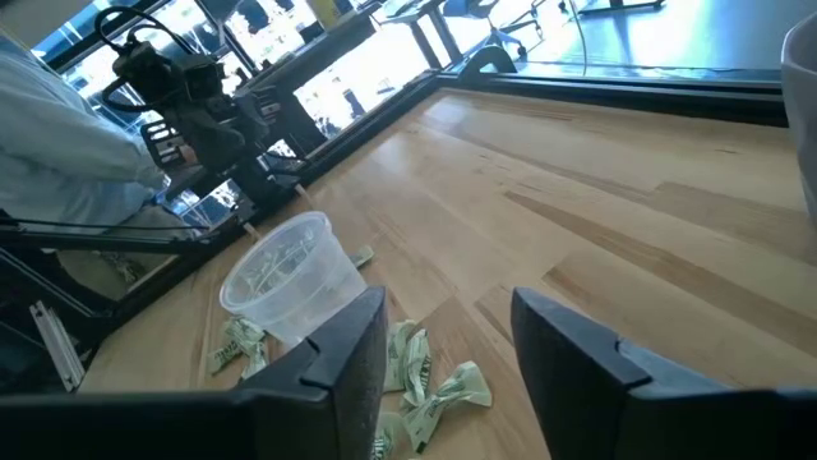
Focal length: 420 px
1. Sweeping the green-and-white packet seen at (466, 389) farther from the round plastic cup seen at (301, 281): fingers go on which side of the green-and-white packet seen at (466, 389), right or left, in the camera view?
left
2. From the camera's view, can you rule out the green-and-white packet seen at (466, 389) being to the left of the round plastic cup?
yes
